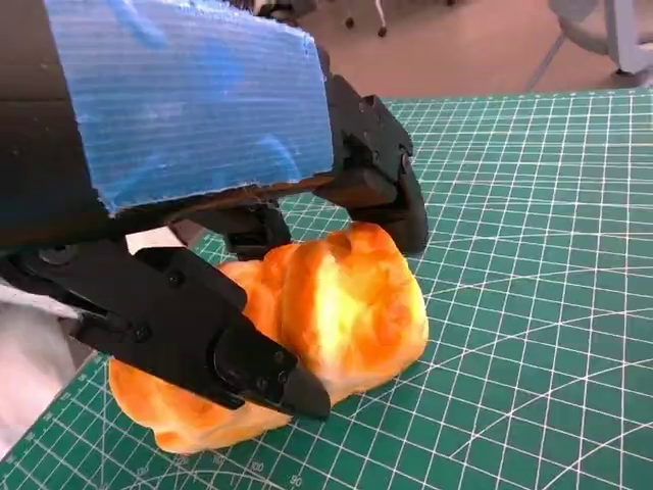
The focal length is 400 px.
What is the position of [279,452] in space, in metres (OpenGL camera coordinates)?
(-0.016, -0.073, -0.142)

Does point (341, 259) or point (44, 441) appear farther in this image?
point (44, 441)

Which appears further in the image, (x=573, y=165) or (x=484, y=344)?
(x=573, y=165)

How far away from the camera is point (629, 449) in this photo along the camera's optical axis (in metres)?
0.114

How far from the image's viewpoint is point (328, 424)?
14.4 cm

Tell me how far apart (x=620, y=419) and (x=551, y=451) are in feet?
0.077

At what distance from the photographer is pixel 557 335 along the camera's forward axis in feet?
0.470

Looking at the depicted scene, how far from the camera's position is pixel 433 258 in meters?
0.185

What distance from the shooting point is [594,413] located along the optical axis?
0.402ft

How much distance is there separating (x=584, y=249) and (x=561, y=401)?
0.069 m

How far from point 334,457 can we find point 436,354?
5.2 centimetres

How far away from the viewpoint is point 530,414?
0.419ft

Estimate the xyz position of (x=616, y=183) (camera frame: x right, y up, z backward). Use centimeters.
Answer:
(13.6, 3.0, -18.5)

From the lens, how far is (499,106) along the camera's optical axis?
26.1 cm

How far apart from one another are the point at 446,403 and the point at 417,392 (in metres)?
0.011

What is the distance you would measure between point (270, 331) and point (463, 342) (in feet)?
0.247

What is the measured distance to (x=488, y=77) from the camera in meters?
1.771

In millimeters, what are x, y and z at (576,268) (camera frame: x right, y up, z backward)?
(101, -9, -160)

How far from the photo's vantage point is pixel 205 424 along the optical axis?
11.3 cm

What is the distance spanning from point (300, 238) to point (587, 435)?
5.97 inches

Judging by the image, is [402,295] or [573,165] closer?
[402,295]
